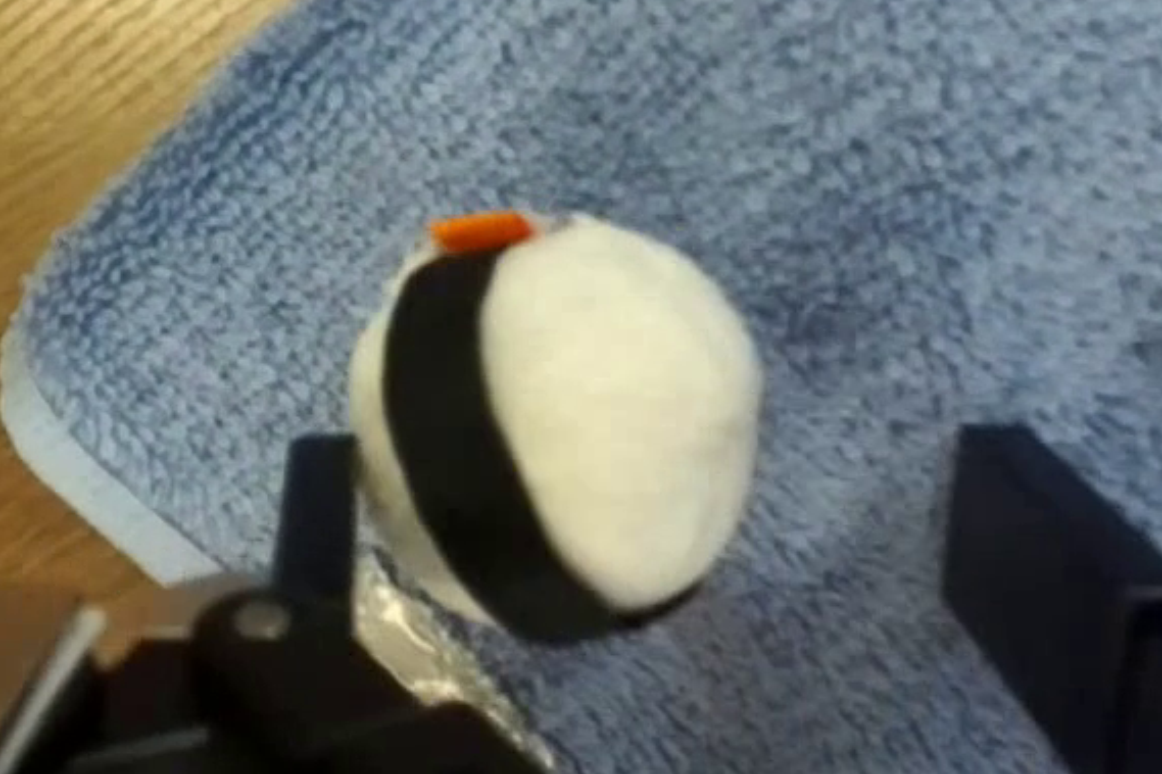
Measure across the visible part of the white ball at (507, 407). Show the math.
Physical size ≈ 4.3 cm
Opposite edges: (356, 348), (746, 501)
Size in the image = √((746 - 356)² + (501 - 348)²) = 419 px
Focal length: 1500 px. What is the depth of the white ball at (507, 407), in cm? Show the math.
Depth = focal length · physical size / size in the image = 1500 · 4.3 / 419 = 15.4 cm
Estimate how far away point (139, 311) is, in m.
0.19
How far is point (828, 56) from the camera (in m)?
0.17
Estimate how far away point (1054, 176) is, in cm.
16.4
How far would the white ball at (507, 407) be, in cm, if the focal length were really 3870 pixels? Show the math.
Depth = focal length · physical size / size in the image = 3870 · 4.3 / 419 = 39.7 cm
